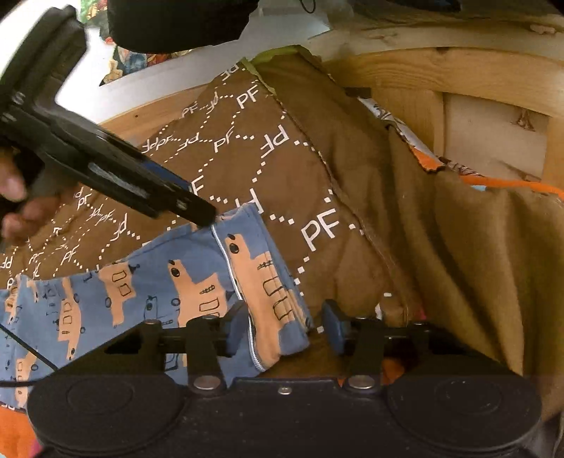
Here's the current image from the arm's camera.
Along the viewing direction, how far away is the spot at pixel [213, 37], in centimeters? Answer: The depth of the spot at pixel [213, 37] is 25.2 cm.
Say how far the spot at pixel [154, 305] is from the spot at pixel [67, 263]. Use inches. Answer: Taking depth into account, the spot at pixel [154, 305] and the spot at pixel [67, 263] are 6.9 in apart.
